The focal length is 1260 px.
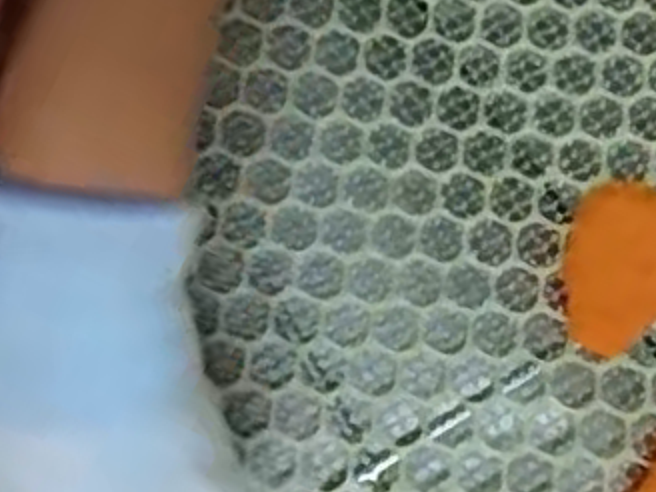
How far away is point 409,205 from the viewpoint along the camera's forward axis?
511mm

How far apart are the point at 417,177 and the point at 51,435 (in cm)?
20.3

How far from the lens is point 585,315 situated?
1.617 ft

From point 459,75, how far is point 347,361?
127 millimetres

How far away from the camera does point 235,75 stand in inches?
20.36

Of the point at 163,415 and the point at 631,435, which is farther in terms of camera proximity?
the point at 631,435

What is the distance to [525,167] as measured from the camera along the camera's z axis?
20.16 inches

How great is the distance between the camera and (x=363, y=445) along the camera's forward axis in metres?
0.491

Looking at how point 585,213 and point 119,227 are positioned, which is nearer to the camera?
point 119,227

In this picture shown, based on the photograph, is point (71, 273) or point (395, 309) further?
point (395, 309)

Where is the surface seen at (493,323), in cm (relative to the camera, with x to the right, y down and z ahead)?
(6.5, 3.1, 49.6)

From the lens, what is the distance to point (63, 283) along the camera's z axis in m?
0.365

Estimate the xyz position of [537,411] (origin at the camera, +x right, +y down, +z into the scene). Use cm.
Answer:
(8.2, 6.5, 48.8)

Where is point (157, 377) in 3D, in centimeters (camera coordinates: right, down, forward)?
(-4.8, 3.8, 36.9)

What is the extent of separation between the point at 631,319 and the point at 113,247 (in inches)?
8.58

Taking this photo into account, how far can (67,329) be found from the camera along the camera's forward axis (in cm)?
36.5

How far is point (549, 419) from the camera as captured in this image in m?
0.487

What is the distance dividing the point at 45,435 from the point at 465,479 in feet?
0.596

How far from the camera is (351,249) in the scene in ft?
1.661

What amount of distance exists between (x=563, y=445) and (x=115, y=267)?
20.5cm
